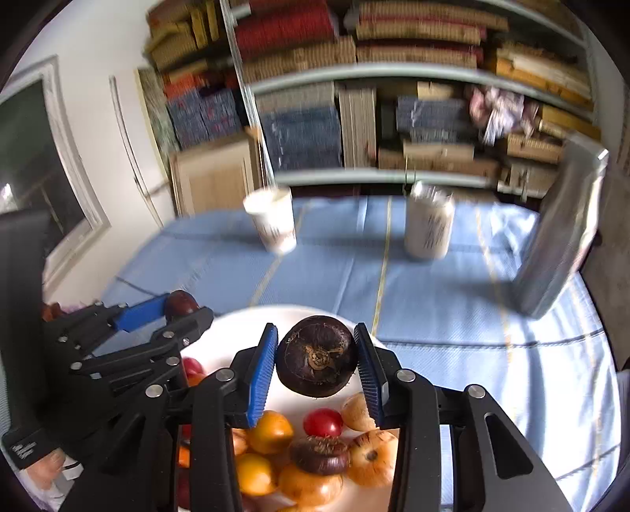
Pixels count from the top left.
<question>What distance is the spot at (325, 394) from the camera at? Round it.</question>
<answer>4 in.</answer>
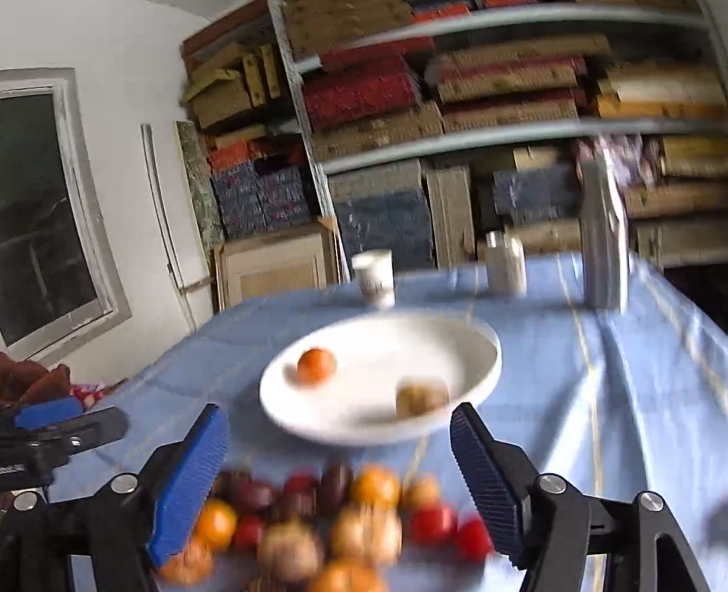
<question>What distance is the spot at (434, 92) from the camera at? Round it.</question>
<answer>51 in.</answer>
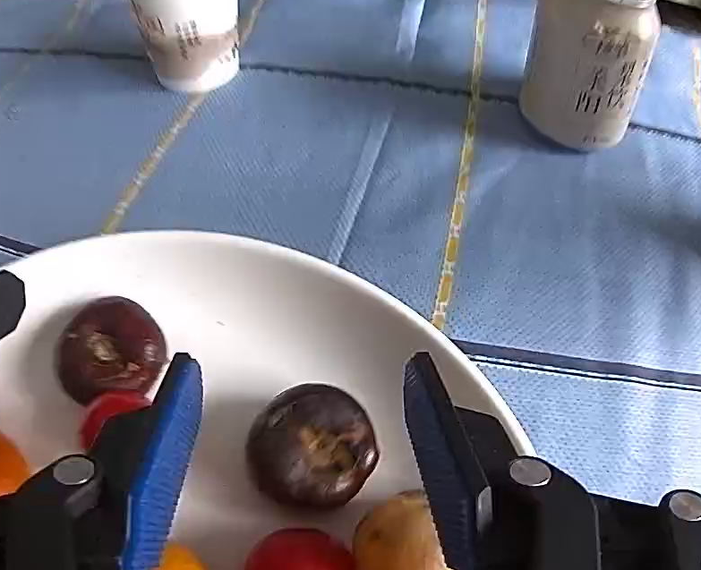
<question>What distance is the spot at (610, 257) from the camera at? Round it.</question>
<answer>9 in.</answer>
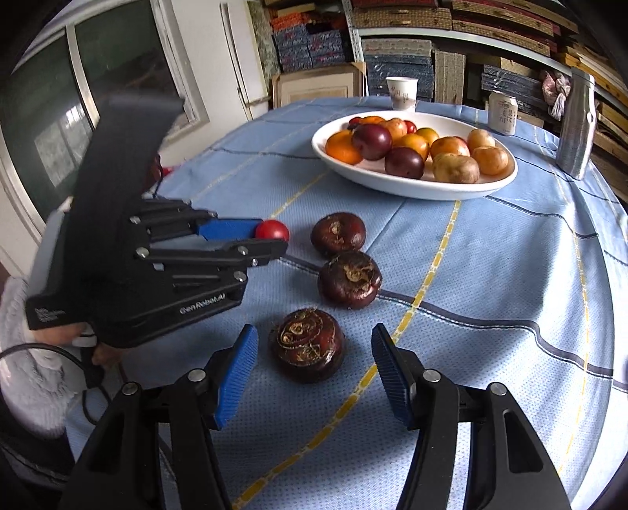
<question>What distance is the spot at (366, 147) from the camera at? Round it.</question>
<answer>8 in.</answer>
